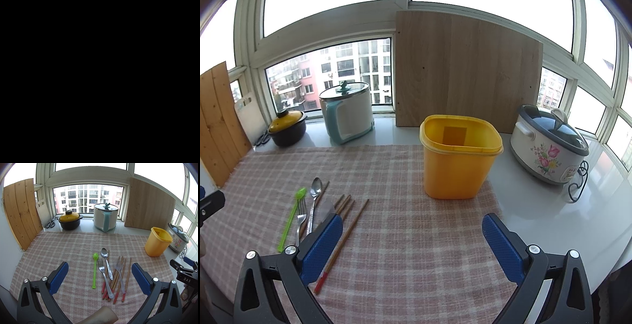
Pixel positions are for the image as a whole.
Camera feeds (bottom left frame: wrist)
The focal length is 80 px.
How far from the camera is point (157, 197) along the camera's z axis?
420 mm

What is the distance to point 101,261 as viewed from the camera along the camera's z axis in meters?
0.338

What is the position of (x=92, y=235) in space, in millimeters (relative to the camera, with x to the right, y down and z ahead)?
(-42, -34, 469)

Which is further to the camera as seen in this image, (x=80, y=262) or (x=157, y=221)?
(x=157, y=221)

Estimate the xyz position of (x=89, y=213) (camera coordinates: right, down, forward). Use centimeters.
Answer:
(-9.0, -25.3, 66.9)

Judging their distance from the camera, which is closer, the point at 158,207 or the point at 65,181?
the point at 65,181

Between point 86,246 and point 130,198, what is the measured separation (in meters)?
0.463

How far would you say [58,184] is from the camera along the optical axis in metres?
0.423

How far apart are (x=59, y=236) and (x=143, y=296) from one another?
56.0 cm

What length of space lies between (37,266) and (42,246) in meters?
0.142

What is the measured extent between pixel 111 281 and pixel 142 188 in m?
0.639

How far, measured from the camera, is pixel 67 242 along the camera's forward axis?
0.414 m

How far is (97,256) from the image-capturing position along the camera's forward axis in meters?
0.354

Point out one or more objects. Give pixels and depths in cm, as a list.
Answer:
- green plastic spoon [94, 270]: 30.1 cm
- checked cloth [74, 249]: 37.7 cm
- fork [104, 279]: 26.8 cm
- chopsticks [128, 274]: 28.9 cm
- metal spoon [107, 263]: 32.5 cm

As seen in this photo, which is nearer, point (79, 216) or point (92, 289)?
point (92, 289)

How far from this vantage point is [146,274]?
0.239 feet

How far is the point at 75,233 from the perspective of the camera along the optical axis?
0.481m

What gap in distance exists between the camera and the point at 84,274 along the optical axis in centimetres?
28.4
